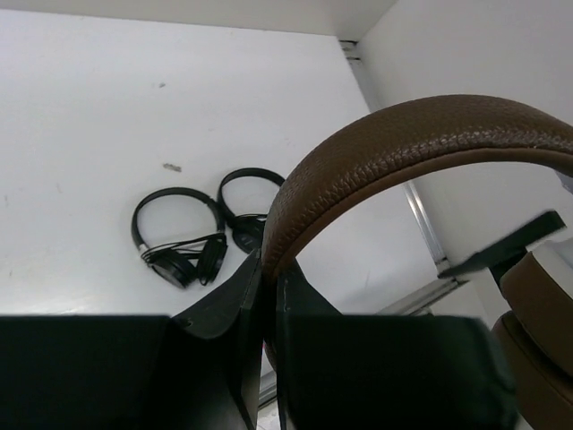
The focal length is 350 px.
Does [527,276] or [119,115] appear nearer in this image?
[527,276]

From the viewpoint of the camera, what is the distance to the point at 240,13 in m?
0.752

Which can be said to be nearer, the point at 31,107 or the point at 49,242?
the point at 49,242

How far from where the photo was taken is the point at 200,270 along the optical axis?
52.6cm

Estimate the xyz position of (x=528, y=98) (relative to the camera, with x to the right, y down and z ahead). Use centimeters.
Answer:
(49.4, -24.5, 70.9)

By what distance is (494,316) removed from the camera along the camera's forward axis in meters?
0.869

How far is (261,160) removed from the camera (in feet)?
2.330

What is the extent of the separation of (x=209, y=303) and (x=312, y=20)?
929mm

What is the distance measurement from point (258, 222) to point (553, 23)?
0.664 metres

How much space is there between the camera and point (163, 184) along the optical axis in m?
0.596

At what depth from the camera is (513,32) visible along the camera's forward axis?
0.706 metres

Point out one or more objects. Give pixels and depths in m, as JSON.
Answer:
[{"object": "headband", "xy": [404, 133], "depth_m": 0.091}]

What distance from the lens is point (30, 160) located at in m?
0.508

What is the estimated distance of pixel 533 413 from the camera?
15.0cm

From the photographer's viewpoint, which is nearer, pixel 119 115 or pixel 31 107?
pixel 31 107

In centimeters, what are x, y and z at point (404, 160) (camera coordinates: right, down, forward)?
(3.0, -1.5, 8.9)

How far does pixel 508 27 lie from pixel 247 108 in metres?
0.560

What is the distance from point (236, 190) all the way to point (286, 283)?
0.569 m
